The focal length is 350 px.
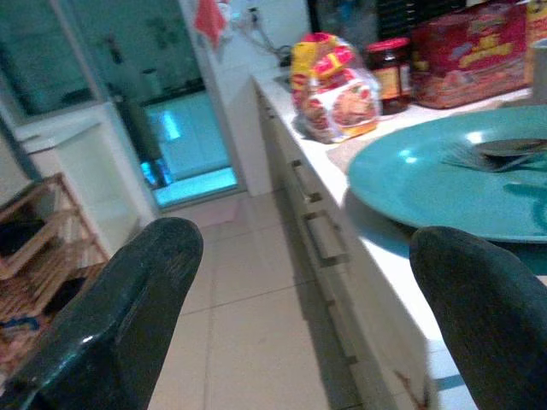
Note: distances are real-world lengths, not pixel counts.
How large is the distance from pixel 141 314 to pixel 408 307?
0.16 meters

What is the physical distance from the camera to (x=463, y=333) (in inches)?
2.98

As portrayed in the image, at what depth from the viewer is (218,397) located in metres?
0.94

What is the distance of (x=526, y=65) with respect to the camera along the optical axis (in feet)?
1.51

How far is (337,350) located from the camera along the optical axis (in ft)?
3.21

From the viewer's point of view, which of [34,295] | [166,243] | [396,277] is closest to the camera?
[166,243]

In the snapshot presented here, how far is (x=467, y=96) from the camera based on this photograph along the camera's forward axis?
1.530ft

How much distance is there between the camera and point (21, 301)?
3.688 ft

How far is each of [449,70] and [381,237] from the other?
0.33m

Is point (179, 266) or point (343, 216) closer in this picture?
point (179, 266)

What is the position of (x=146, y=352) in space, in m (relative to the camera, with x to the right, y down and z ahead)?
(-0.026, 0.030, 0.070)

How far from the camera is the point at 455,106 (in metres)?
0.47

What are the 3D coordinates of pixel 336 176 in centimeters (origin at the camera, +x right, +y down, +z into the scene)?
(6.4, -3.0, 36.9)

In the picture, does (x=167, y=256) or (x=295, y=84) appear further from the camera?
(x=295, y=84)

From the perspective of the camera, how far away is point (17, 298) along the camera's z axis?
3.716 feet

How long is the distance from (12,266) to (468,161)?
1209 millimetres

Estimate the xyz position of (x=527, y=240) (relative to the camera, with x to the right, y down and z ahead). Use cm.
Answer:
(12.2, 1.7, 16.8)

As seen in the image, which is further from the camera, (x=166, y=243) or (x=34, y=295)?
(x=34, y=295)

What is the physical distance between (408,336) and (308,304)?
986 mm

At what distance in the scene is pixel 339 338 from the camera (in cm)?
100.6

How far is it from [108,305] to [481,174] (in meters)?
0.30

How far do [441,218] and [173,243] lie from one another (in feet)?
0.69

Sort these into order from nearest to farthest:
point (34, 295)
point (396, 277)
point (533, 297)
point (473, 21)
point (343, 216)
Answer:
point (533, 297) → point (396, 277) → point (343, 216) → point (473, 21) → point (34, 295)
